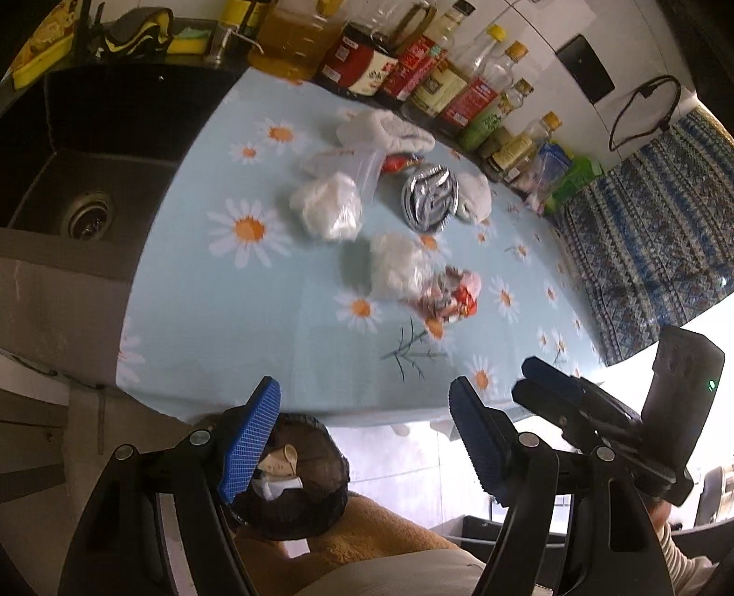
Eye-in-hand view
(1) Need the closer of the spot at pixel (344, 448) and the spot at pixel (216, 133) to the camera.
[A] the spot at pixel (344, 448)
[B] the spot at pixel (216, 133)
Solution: [B]
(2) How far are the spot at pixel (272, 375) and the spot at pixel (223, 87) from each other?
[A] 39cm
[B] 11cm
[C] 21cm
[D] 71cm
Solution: [A]
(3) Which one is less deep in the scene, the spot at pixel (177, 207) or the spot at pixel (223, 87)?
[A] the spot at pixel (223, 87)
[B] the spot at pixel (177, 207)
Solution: [B]
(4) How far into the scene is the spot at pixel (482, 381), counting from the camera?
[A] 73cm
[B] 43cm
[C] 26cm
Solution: [C]
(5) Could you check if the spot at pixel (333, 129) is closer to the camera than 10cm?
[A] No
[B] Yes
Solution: [A]
